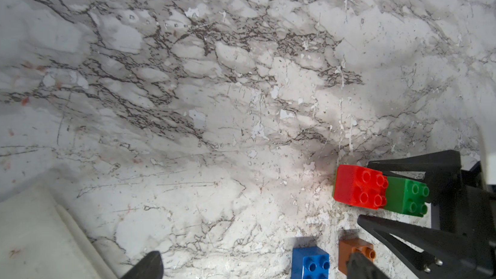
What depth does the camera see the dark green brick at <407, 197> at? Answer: 18.4 cm
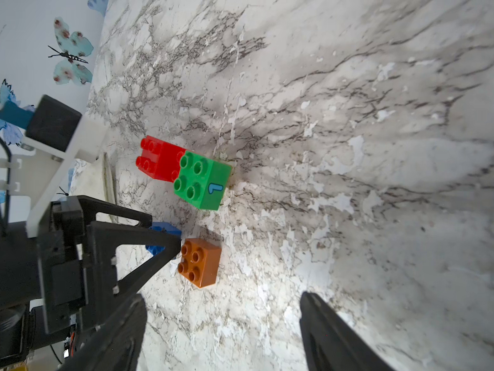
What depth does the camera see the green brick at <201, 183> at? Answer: 13.9 cm
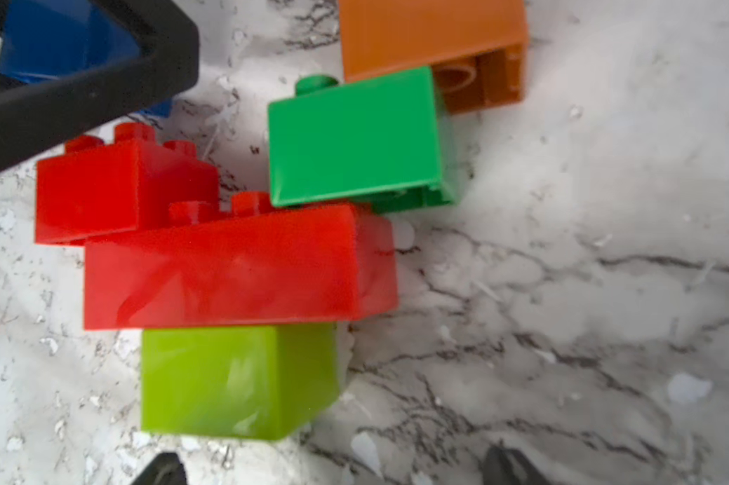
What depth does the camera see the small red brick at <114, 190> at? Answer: 9.9 cm
